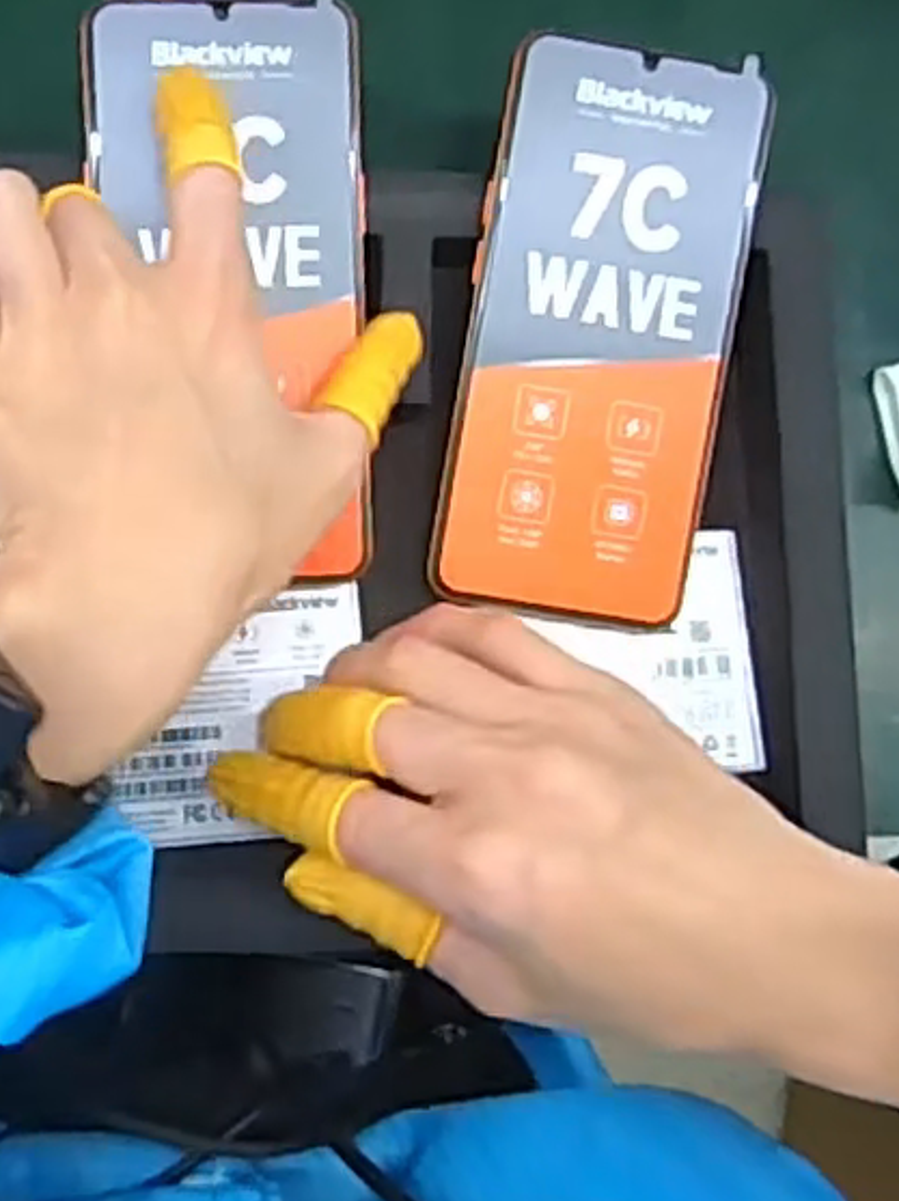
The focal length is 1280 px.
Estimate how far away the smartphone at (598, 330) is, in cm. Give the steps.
Edge pixels: (651, 54), (557, 618)
Real span parallel to the image plane ≈ 16.3 cm
Apparent span = √((651 − 557)² + (618 − 54)²) = 572 px
Distance from the camera = focal length × real span ÷ apparent span = 1280 × 16.3 ÷ 572 = 36.5 cm
